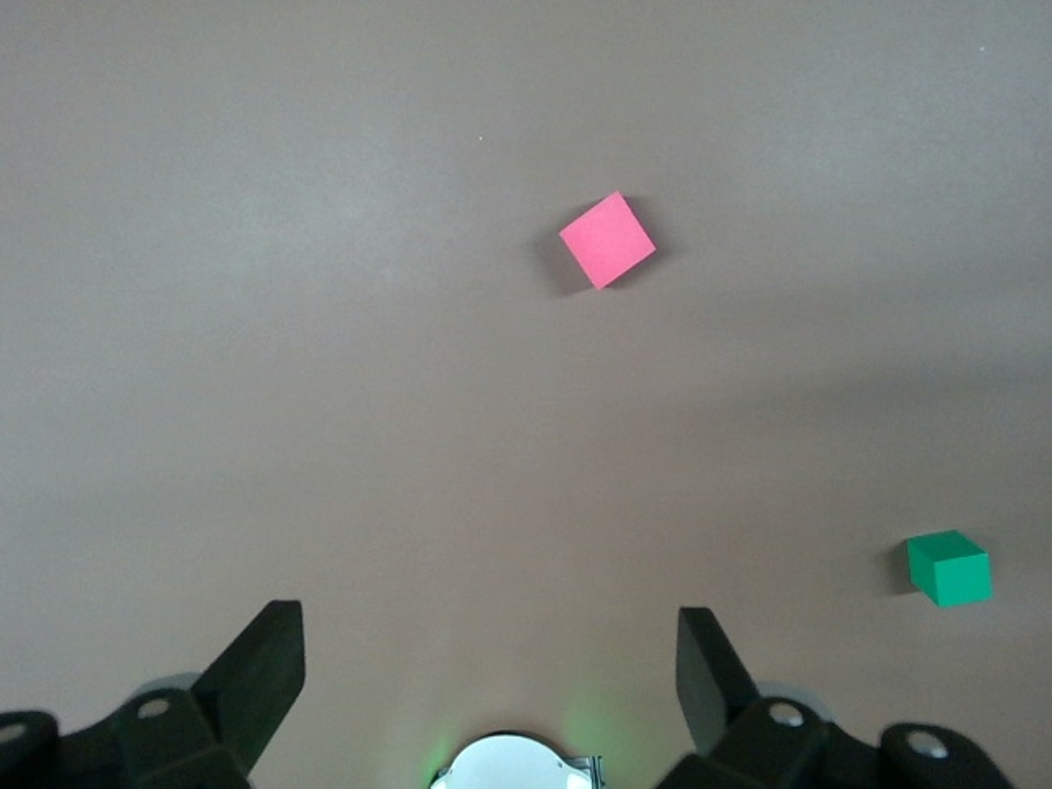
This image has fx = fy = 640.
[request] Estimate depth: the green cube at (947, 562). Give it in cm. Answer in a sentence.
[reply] The range from the camera to the green cube at (947, 562) is 59.7 cm.
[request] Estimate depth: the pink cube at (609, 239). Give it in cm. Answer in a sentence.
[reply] The range from the camera to the pink cube at (609, 239) is 53.9 cm.
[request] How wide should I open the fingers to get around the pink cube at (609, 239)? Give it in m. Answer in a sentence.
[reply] The true width of the pink cube at (609, 239) is 0.058 m.
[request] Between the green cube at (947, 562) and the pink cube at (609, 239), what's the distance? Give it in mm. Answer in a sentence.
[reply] The Euclidean distance from the green cube at (947, 562) to the pink cube at (609, 239) measures 442 mm.
